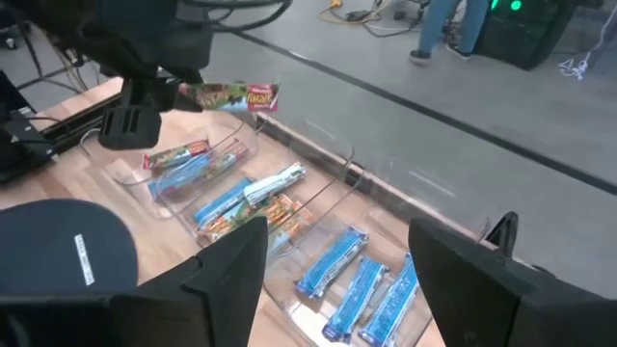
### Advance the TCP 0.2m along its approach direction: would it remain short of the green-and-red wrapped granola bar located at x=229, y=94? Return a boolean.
True

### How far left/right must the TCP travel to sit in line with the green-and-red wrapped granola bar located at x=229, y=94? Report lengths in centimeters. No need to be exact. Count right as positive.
-11

